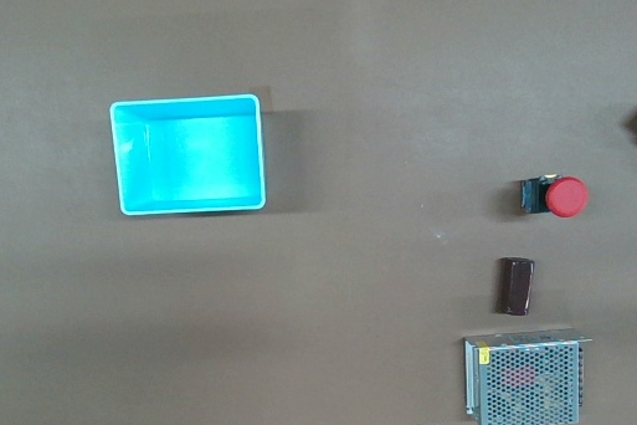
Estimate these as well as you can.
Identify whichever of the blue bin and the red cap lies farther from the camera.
blue bin
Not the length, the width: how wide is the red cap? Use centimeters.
4.0
